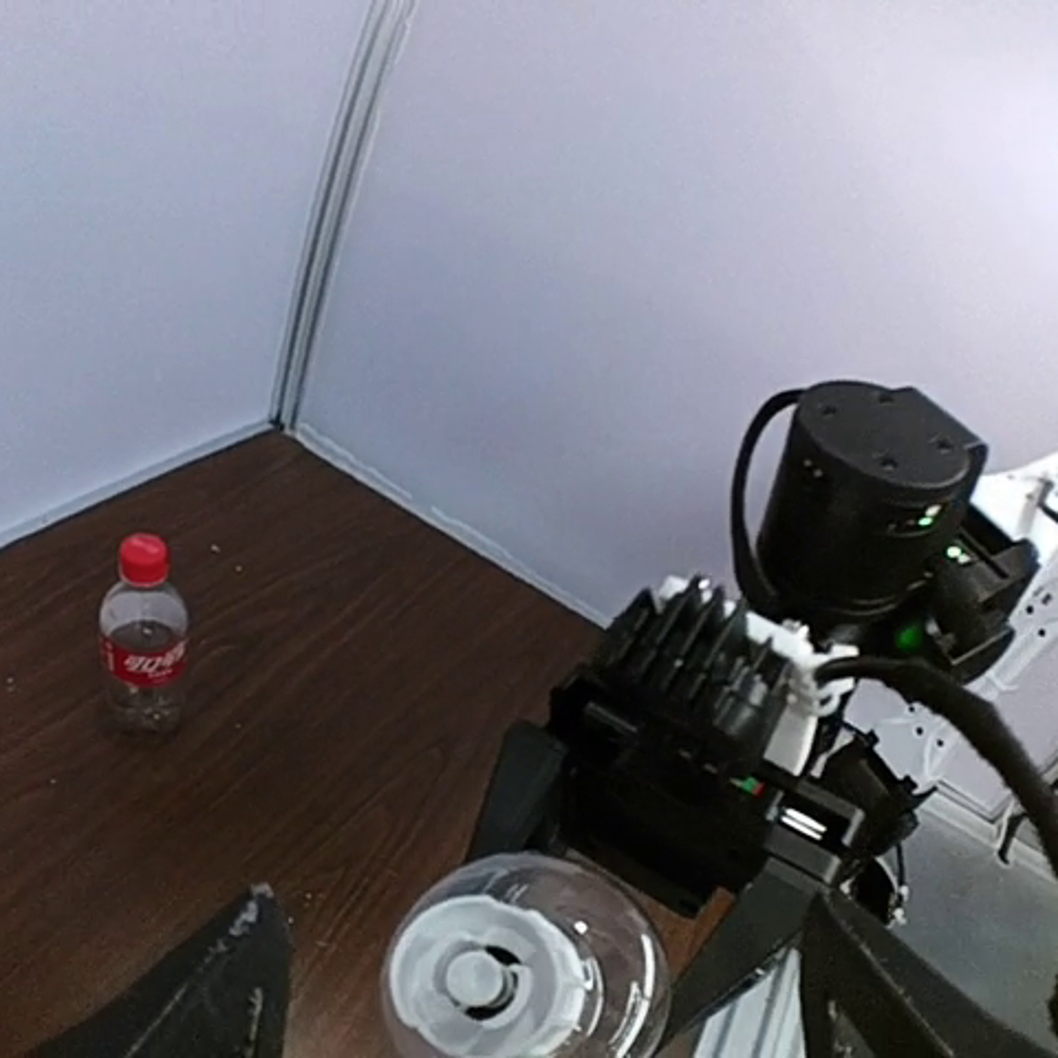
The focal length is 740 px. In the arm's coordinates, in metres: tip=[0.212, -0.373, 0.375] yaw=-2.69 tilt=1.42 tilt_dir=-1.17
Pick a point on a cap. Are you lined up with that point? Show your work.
Cap: pixel (474, 977)
Spot straight below the gripper: (498, 994)
Offset right in the image: about -0.003 m
Offset up in the image: about 0.003 m
Image right, in the arm's axes = (cos(yaw), sin(yaw)) = (cos(-2.69), sin(-2.69)) = (-0.900, -0.436)
Image up, in the arm's axes = (-sin(yaw), cos(yaw)) = (0.436, -0.900)
Move = offset right * image right + offset up * image up = -0.003 * (-0.900, -0.436) + 0.003 * (0.436, -0.900) = (0.004, -0.001) m
Goal = tip + move = (0.212, -0.373) + (0.004, -0.001) = (0.216, -0.374) m
Distance to move = sqrt(0.004^2 + (-0.001)^2) = 0.004 m
Lined up (within 0.02 m)? 0.004 < 0.02, so yes
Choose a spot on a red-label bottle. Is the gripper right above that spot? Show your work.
Red-label bottle: pixel (144, 640)
Spot straight below the gripper: (498, 994)
Offset right in the image: about -0.180 m
Offset up in the image: about 0.274 m
Image right, in the arm's axes = (cos(yaw), sin(yaw)) = (cos(-2.69), sin(-2.69)) = (-0.900, -0.436)
Image up, in the arm's axes = (-sin(yaw), cos(yaw)) = (0.436, -0.900)
Move = offset right * image right + offset up * image up = -0.180 * (-0.900, -0.436) + 0.274 * (0.436, -0.900) = (0.281, -0.168) m
Goal = tip + move = (0.212, -0.373) + (0.281, -0.168) = (0.493, -0.541) m
Distance to move = sqrt(0.281^2 + (-0.168)^2) = 0.327 m
Lined up (within 0.02 m)? 0.327 >= 0.02, so no
